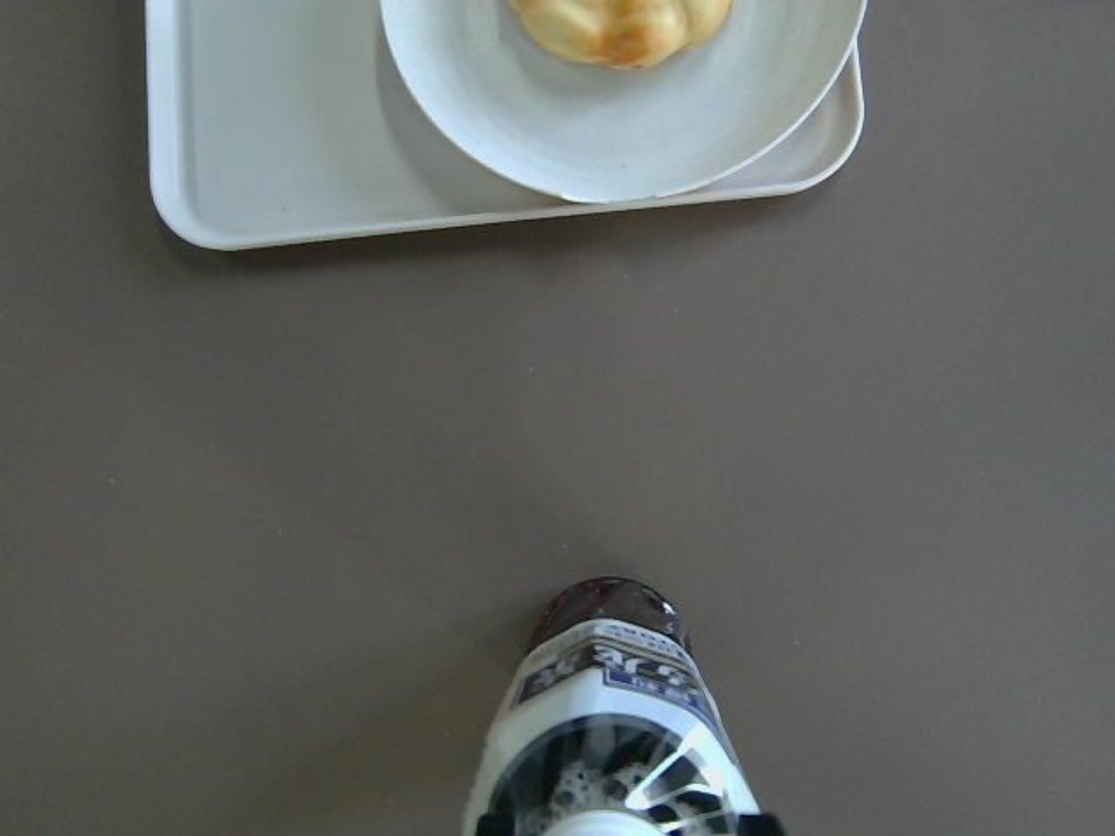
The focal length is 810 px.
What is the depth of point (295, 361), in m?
0.354
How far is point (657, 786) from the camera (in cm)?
15.9
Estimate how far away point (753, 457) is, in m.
0.336
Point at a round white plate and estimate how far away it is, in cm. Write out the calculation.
Position in the image: (586, 134)
Edge pixels: (418, 101), (817, 101)
Apparent size = 817 - 418 = 399 px
True size ≈ 16.2 cm
Depth = focal length × true size / apparent size = 810 × 16.2 / 399 = 32.9 cm
